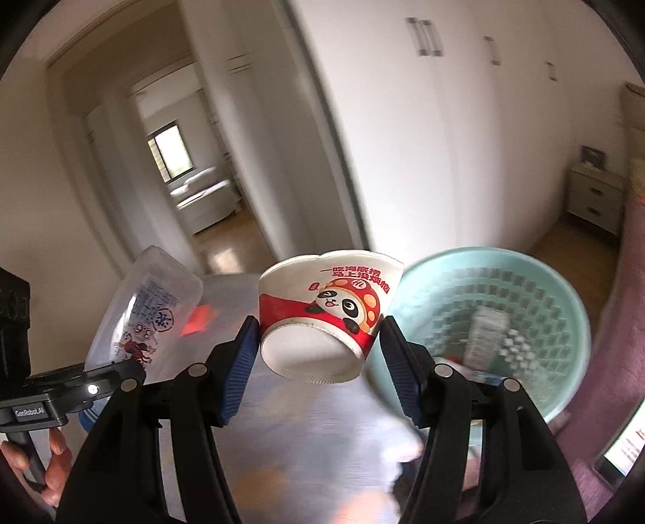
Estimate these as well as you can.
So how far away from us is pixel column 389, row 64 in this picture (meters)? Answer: About 0.431 metres
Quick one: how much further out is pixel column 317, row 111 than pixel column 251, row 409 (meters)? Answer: About 0.265 metres
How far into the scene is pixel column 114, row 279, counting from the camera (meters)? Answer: About 0.866 metres
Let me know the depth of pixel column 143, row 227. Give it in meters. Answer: About 1.876 metres
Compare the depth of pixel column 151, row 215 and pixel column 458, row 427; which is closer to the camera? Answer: Pixel column 458, row 427
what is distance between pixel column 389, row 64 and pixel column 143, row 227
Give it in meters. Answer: About 2.336 metres
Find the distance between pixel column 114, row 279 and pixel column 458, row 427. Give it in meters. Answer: About 1.307 metres
